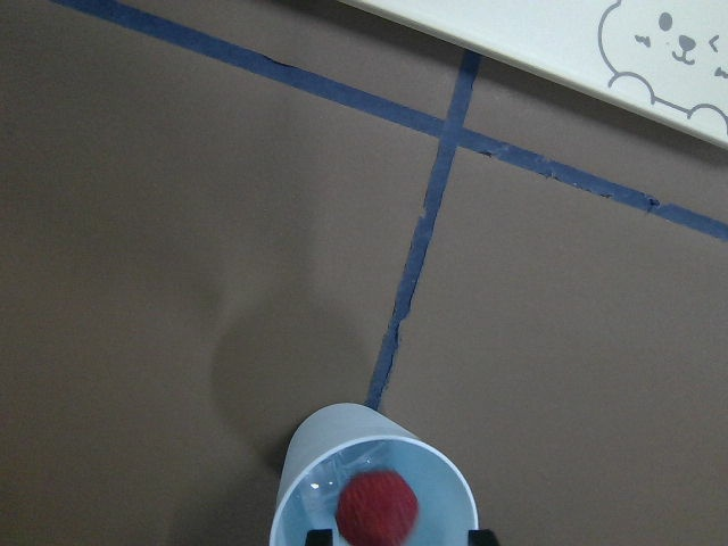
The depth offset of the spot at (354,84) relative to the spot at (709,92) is -1.6 inches.
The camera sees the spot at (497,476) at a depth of 11.4 inches.
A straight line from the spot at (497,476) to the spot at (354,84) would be 8.7 inches long.
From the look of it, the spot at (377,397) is 10.8 inches from the camera.
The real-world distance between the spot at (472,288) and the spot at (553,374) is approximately 2.7 inches.
